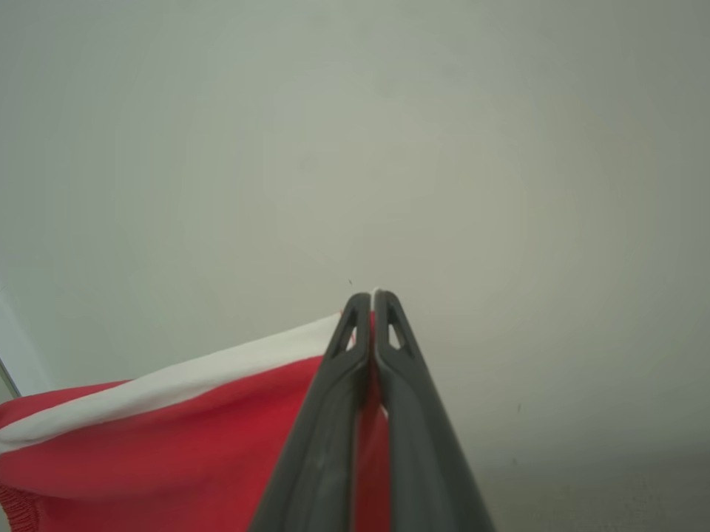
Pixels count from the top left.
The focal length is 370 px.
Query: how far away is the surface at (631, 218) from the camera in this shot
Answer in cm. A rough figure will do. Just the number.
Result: 37
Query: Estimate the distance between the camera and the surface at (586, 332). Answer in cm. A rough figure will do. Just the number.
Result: 42
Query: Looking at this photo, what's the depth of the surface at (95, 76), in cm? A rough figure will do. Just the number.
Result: 49
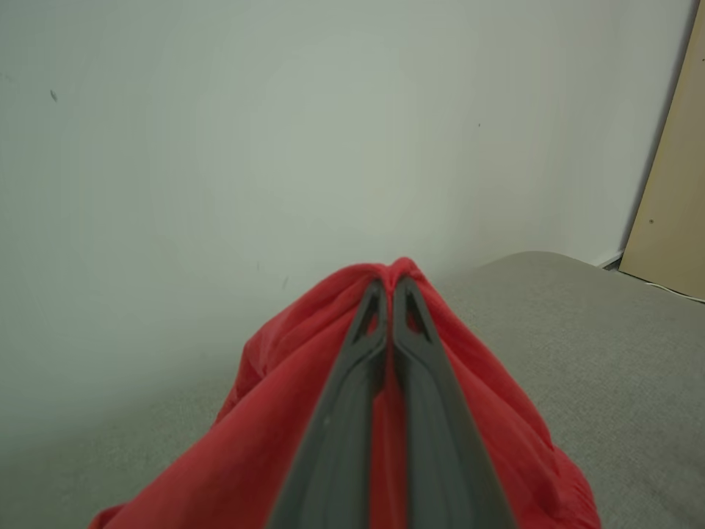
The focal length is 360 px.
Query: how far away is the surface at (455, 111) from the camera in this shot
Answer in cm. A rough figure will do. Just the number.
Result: 55
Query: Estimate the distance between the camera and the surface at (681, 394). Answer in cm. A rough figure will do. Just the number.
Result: 29
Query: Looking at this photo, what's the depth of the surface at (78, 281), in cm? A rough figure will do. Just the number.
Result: 37
